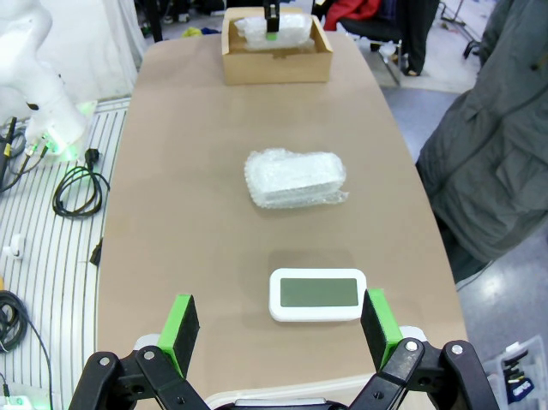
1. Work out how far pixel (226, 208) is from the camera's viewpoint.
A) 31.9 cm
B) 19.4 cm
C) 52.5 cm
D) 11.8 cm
C
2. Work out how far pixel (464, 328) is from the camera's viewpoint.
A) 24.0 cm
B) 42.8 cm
B
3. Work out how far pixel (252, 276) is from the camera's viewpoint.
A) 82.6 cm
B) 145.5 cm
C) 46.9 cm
C
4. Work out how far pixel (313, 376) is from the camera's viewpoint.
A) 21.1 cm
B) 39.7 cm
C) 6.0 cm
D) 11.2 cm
B
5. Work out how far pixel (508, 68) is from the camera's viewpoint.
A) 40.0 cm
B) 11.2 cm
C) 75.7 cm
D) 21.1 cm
A
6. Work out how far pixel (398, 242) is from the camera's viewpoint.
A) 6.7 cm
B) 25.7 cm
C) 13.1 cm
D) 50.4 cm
D
